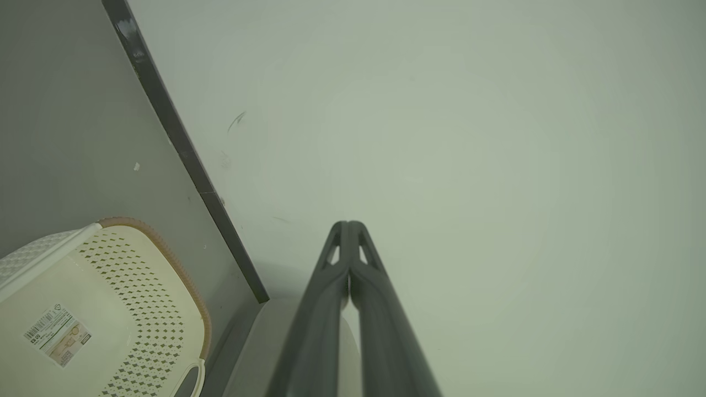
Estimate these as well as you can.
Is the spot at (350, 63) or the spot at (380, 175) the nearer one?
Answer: the spot at (350, 63)
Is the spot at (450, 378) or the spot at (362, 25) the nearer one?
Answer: the spot at (362, 25)
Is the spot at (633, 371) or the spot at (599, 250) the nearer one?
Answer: the spot at (599, 250)
